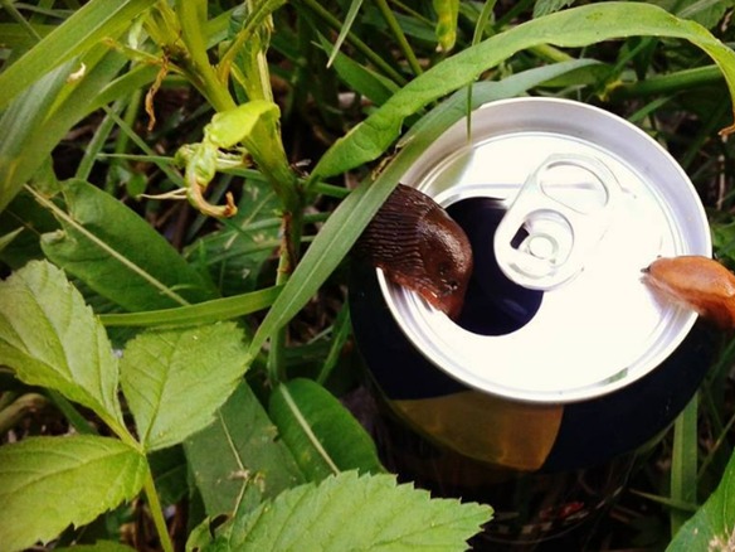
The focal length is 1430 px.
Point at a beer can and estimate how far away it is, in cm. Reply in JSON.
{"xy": [539, 318], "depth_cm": 23.9}
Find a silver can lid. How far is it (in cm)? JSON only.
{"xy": [561, 247], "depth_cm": 24.3}
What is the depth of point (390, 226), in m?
0.240
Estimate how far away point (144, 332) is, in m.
0.251
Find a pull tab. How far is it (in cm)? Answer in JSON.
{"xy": [555, 221], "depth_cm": 24.5}
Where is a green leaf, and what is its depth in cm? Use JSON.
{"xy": [380, 190], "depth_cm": 24.3}
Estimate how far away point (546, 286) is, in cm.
23.9
